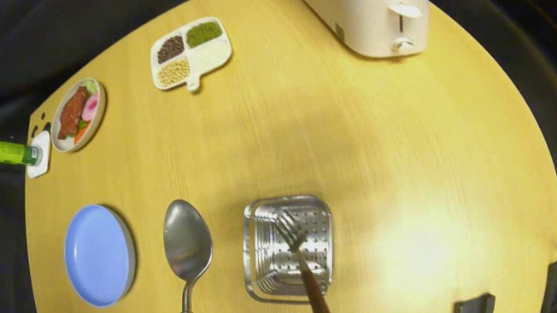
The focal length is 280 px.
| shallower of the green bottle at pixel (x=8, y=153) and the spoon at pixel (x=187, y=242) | the spoon |
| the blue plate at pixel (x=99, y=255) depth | 0.39 m |
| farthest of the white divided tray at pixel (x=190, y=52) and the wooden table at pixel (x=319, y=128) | the white divided tray |
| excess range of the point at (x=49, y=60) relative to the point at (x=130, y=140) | 0.09 m |
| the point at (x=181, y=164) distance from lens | 0.40 m |
